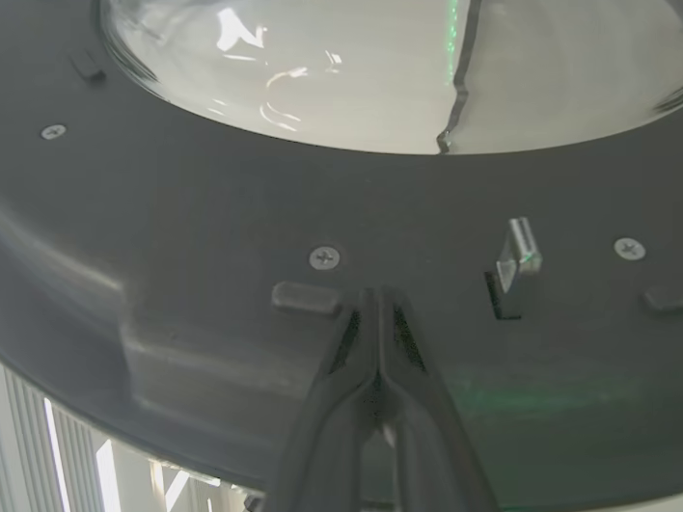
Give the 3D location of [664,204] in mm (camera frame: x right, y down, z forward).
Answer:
(82, -13, 118)

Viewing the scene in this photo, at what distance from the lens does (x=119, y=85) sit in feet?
0.479

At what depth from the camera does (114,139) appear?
0.444 feet

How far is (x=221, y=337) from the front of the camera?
0.341ft

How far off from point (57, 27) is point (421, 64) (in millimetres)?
123

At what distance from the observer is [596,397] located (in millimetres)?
100

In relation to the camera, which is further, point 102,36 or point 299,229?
point 102,36

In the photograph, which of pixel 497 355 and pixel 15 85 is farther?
pixel 15 85

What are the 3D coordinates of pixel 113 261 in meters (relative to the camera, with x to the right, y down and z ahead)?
(-0.053, 0.001, 0.115)

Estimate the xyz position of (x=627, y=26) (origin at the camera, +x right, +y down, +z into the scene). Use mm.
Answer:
(86, -69, 137)

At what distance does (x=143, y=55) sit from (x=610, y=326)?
0.498ft

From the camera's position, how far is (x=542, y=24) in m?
0.136

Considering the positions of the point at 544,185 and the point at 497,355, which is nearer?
the point at 497,355

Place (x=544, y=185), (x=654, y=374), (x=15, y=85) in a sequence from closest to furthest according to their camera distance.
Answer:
(x=654, y=374) → (x=544, y=185) → (x=15, y=85)

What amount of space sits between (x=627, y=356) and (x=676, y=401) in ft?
0.045

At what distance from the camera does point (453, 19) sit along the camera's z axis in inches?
5.39

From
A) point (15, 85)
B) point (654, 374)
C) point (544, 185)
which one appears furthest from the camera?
point (15, 85)

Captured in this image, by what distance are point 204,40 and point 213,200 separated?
58 mm

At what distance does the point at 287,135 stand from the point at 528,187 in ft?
0.231

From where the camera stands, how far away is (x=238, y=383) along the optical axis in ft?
0.333

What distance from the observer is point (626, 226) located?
0.381 ft

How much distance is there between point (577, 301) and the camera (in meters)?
0.107

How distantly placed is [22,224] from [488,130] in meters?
0.127
